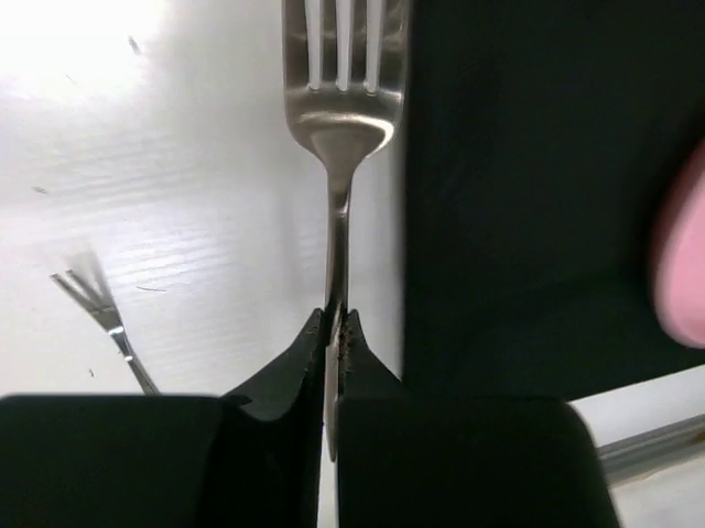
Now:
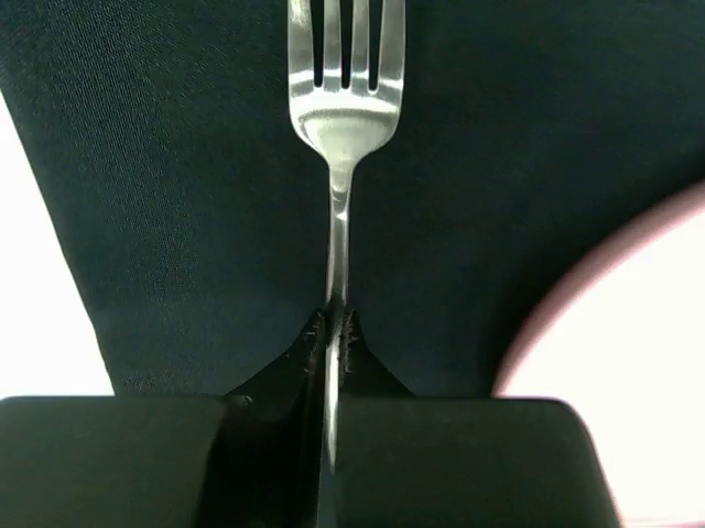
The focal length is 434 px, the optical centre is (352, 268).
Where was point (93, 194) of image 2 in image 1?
[432, 128]
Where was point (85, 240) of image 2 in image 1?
[418, 167]
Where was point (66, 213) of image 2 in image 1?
[412, 147]
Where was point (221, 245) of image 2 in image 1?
[502, 154]
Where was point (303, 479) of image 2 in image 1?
on the gripper
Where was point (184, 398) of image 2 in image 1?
on the gripper
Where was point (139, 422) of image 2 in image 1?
on the gripper
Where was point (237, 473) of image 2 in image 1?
on the gripper
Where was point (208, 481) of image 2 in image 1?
on the gripper
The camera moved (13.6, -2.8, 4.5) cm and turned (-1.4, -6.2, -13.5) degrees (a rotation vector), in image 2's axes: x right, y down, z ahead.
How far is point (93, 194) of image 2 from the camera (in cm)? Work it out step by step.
Match in image 1: (432, 128)
Lens distortion: small
Without the rotation = (432, 128) rotated by (1.4, 6.2, 13.5) degrees = (516, 141)
Parallax in x = 516 - 93 = 423 px
Pixels from centre = 516 - 352 = 164 px
Depth = (focal length × move right - pixels from centre × move ahead) / parallax = (434 × 13.6 - 164 × 4.5) / 423 = (5902.4 - 738) / 423 = 5164.4 / 423 = 12.2 cm
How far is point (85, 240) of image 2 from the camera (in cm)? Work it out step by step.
Match in image 1: (418, 167)
Lens distortion: small
Without the rotation = (418, 167) rotated by (1.4, 6.2, 13.5) degrees = (491, 178)
Parallax in x = 491 - 85 = 406 px
Pixels from centre = 491 - 352 = 139 px
Depth = (focal length × move right - pixels from centre × move ahead) / parallax = (434 × 13.6 - 139 × 4.5) / 406 = (5902.4 - 625.5) / 406 = 5276.9 / 406 = 13.0 cm
